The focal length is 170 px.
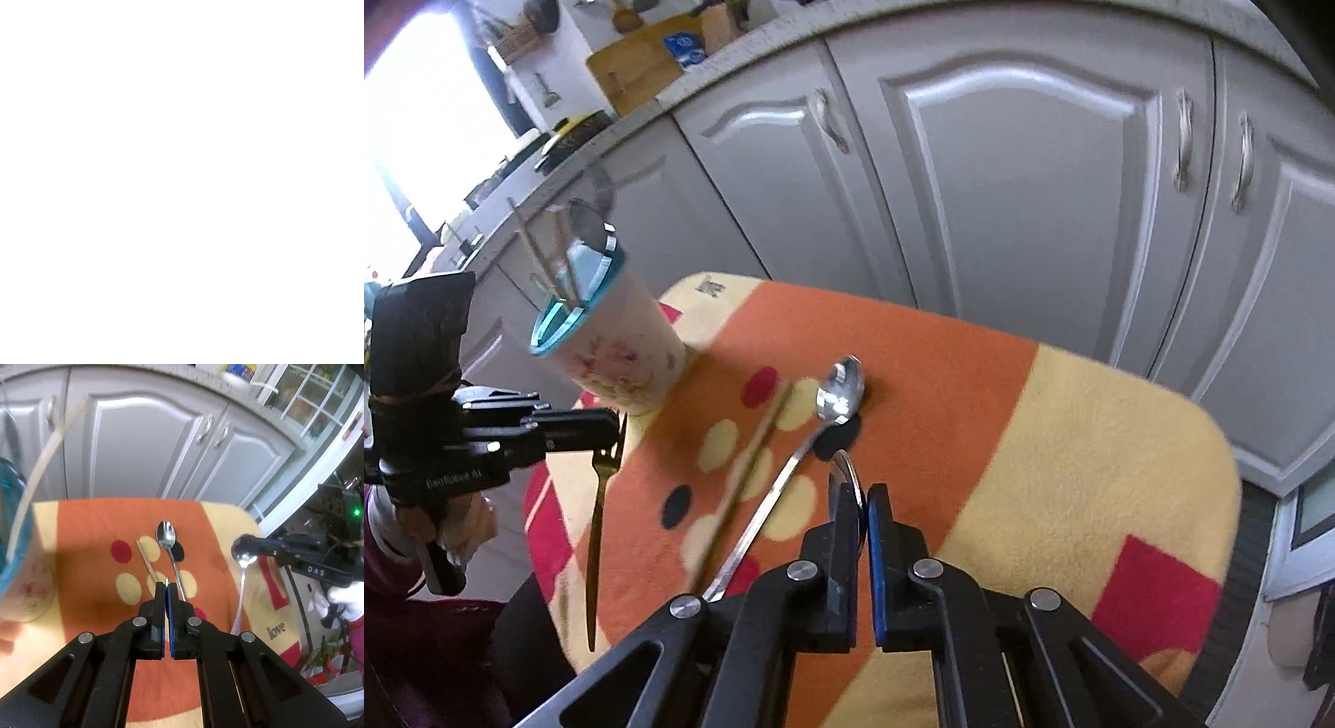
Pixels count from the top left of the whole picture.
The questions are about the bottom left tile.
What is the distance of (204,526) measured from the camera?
0.31 metres

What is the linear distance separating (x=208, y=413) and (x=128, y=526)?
16.78 inches

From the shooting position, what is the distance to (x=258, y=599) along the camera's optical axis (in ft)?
0.91

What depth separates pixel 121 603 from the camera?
0.19m

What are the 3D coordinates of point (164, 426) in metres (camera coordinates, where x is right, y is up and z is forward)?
(-0.040, 0.343, 0.409)

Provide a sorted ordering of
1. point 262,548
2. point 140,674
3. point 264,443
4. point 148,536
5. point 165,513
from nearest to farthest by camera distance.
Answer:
point 140,674, point 262,548, point 148,536, point 165,513, point 264,443

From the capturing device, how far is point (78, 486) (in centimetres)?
48.8

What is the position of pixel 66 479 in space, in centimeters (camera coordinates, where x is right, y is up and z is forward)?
(-37.6, 22.4, 44.4)

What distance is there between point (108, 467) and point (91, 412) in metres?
0.20

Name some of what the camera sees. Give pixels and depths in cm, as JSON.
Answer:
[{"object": "wooden chopstick", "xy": [147, 560], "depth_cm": 23.1}, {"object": "spoon", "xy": [240, 551], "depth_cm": 21.5}]

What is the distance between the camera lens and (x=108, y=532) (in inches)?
9.07

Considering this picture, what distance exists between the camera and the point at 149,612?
9.0cm

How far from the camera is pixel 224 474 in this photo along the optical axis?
655 millimetres

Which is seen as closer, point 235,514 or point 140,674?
point 140,674

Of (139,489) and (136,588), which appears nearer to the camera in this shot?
(136,588)

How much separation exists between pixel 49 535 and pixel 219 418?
54.3 centimetres

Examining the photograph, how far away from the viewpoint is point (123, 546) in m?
0.23

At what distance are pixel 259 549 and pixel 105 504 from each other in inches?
9.33
